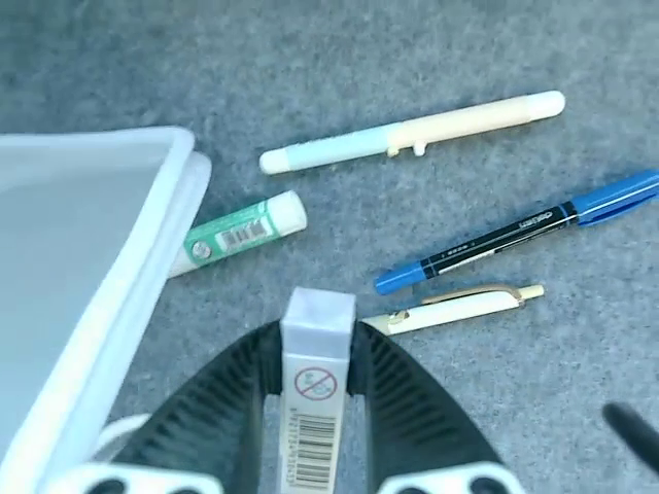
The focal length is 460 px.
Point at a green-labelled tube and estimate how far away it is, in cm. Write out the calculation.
Position in the image: (241, 235)
Endpoints: (226, 215), (240, 251)
Size in the image = √((240 - 226)² + (251 - 215)²) = 39 px
Actual size ≈ 1.9 cm
Depth = focal length · actual size / size in the image = 460 · 1.9 / 39 = 22.4 cm
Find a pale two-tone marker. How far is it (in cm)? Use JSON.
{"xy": [412, 133], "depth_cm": 21.5}
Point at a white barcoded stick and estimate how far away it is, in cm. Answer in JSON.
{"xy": [309, 432], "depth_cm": 13.0}
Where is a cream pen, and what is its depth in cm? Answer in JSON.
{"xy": [453, 306], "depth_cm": 23.0}
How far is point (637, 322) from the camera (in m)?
0.230
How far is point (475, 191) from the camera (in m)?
0.227
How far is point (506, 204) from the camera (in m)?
0.226
